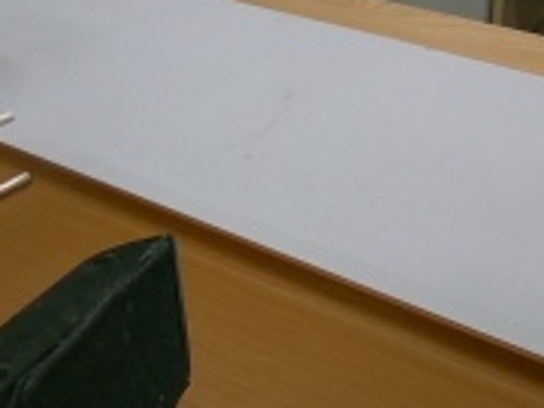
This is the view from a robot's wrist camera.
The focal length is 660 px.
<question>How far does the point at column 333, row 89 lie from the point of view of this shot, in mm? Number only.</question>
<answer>409</answer>
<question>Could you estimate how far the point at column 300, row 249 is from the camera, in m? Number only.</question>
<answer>0.304</answer>
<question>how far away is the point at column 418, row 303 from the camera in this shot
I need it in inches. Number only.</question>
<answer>10.5</answer>
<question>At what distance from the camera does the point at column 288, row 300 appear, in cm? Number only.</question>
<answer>27.8</answer>
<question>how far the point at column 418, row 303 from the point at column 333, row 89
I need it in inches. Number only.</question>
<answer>7.2</answer>
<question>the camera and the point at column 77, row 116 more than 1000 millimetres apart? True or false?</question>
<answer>False</answer>
